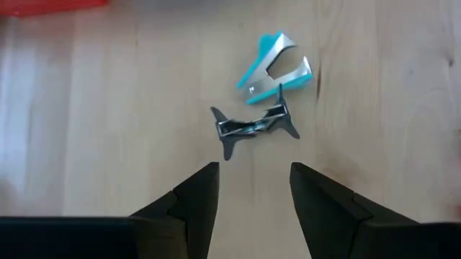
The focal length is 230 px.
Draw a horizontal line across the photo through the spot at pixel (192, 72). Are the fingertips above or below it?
Below.
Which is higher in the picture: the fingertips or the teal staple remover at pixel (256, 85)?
The teal staple remover at pixel (256, 85).
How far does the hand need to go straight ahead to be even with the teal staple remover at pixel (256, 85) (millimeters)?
91
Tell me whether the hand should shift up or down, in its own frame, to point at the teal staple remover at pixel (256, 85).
up
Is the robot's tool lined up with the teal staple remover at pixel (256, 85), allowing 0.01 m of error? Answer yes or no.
No.
